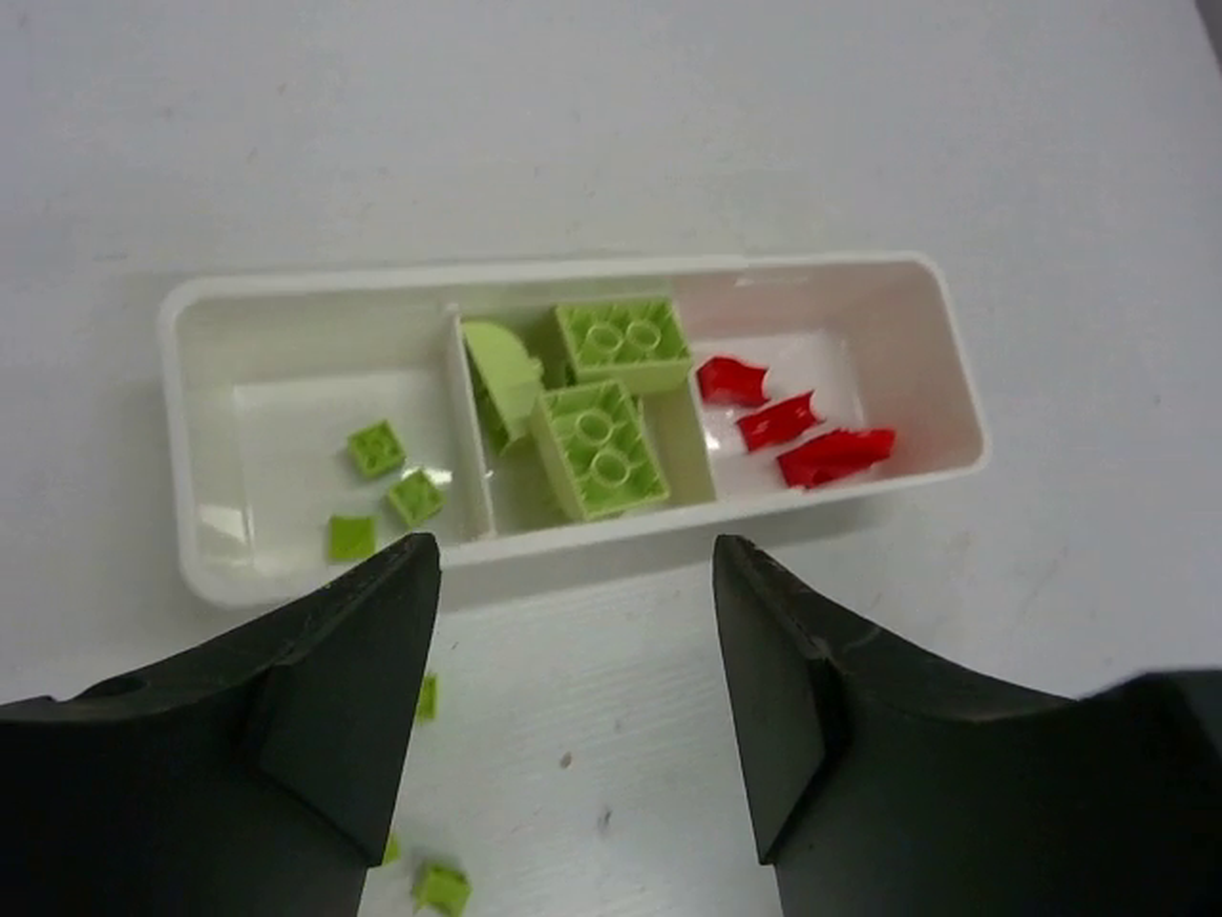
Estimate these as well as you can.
> With columns numbered from the right edge, is the column shift that would bring the long shallow white plastic tray at [281, 363] to the centre negative or positive?
negative
> Say the long shallow white plastic tray at [281, 363] is blown rightward. Does it drift toward the edge or the middle of the image?
the middle
